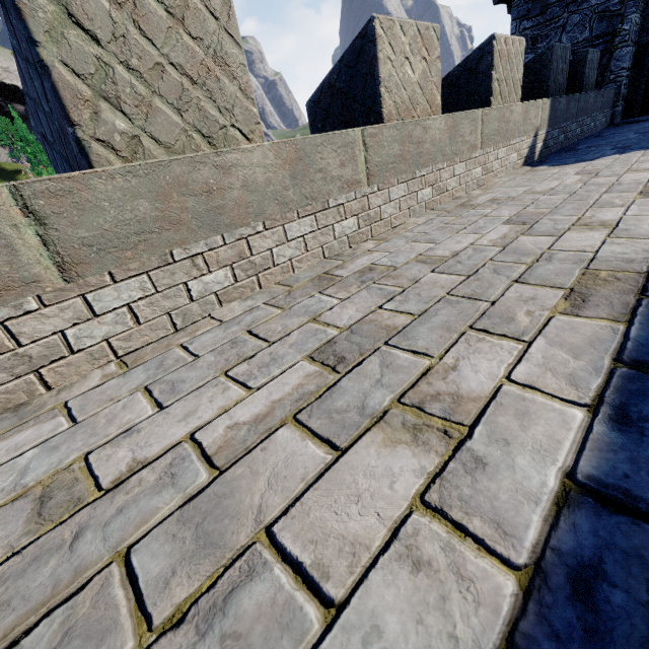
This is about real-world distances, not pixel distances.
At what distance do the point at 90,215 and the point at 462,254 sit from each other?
2.53 meters

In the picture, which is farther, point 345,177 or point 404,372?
point 345,177

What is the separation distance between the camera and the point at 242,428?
4.34 ft

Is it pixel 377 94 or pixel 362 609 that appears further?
pixel 377 94

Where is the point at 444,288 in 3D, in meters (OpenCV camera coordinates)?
(0.78, -0.23, 2.11)

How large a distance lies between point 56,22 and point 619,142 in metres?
9.47

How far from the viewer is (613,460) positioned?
902 mm

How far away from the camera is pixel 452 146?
4.28m

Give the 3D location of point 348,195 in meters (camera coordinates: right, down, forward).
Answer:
(0.23, -1.26, 3.17)

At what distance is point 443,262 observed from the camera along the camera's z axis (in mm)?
2520

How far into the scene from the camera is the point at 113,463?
49.8 inches

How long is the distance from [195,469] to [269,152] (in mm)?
2257

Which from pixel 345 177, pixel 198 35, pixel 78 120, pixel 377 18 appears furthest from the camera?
pixel 377 18

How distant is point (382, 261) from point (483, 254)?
777 millimetres

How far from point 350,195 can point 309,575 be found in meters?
3.06

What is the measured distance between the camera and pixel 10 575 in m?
0.93

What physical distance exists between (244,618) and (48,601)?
0.57 metres

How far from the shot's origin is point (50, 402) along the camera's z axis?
5.75 ft

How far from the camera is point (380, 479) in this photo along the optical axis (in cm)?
100

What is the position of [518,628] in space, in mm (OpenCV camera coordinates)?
(399, 624, 667)

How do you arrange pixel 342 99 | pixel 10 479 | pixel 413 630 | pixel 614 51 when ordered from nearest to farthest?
1. pixel 413 630
2. pixel 10 479
3. pixel 342 99
4. pixel 614 51

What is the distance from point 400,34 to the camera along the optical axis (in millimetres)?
3551

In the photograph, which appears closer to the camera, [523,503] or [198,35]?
[523,503]
